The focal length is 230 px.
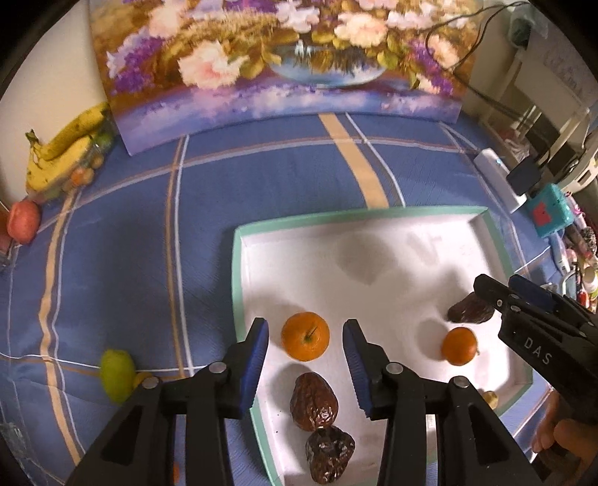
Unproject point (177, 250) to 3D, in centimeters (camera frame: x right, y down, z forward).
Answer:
(-11.4, 0.5, 19.5)

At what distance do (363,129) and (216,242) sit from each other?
246 millimetres

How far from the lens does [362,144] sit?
10.55 inches

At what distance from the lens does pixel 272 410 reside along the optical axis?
0.141 meters

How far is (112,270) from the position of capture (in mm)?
181

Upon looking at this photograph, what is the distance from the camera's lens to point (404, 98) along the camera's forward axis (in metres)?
0.293

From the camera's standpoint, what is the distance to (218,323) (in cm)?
17.2

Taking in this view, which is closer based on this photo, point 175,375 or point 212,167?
point 175,375

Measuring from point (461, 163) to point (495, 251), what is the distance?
162 mm

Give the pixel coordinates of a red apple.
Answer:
(22,225)

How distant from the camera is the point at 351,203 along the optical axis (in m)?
0.221

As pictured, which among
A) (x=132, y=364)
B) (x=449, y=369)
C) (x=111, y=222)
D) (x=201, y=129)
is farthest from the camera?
(x=201, y=129)

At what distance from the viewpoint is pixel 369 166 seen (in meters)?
0.247

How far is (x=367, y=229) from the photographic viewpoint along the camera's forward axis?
21.2cm

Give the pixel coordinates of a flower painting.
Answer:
(277, 55)

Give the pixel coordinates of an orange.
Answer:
[305, 336]

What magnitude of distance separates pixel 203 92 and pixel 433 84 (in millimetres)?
354

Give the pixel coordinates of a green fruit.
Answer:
(116, 375)

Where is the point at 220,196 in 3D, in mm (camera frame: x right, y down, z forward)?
(-79, -48, 221)

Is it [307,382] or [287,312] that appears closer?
[307,382]

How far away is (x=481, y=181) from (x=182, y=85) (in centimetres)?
45.2
